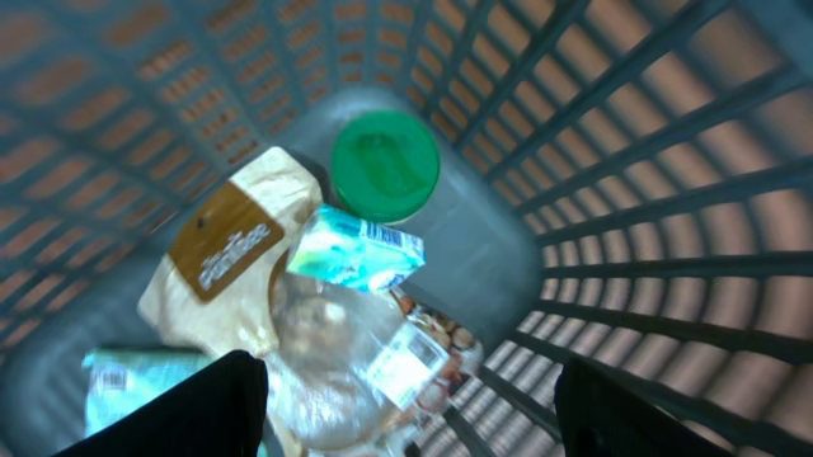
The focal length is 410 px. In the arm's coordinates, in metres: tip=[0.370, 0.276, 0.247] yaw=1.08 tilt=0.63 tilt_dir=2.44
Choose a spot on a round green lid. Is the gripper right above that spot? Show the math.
Round green lid: at (385, 165)
Where the gripper would land: (363, 321)
Gap right in the picture ≈ 0.009 m
Gap up in the picture ≈ 0.096 m
Picture right, in the arm's axes = (cos(yaw), sin(yaw)) = (cos(1.08), sin(1.08)) = (0.471, 0.882)
Picture up, in the arm's axes = (-sin(yaw), cos(yaw)) = (-0.882, 0.471)
Move = gap right · picture right + gap up · picture up = 0.009 · (0.471, 0.882) + 0.096 · (-0.882, 0.471) = (-0.080, 0.053) m
New position = tip + move = (0.370, 0.276) + (-0.080, 0.053) = (0.290, 0.329) m
Distance to move = √((-0.080)² + 0.053²) = 0.096 m
Lined up (within 0.02 m)? 0.096 ≥ 0.02, so no
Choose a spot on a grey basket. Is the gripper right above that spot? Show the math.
Grey basket: at (616, 109)
Where the gripper would land: (363, 321)
Gap right in the picture ≈ 0.113 m
Gap up in the picture ≈ 0.107 m
Picture right, in the arm's axes = (cos(yaw), sin(yaw)) = (cos(1.08), sin(1.08)) = (0.471, 0.882)
Picture up, in the arm's axes = (-sin(yaw), cos(yaw)) = (-0.882, 0.471)
Move = gap right · picture right + gap up · picture up = 0.113 · (0.471, 0.882) + 0.107 · (-0.882, 0.471) = (-0.041, 0.150) m
New position = tip + move = (0.370, 0.276) + (-0.041, 0.150) = (0.329, 0.426) m
Distance to move = √((-0.041)² + 0.150²) = 0.156 m
Lined up (within 0.02 m)? 0.156 ≥ 0.02, so no
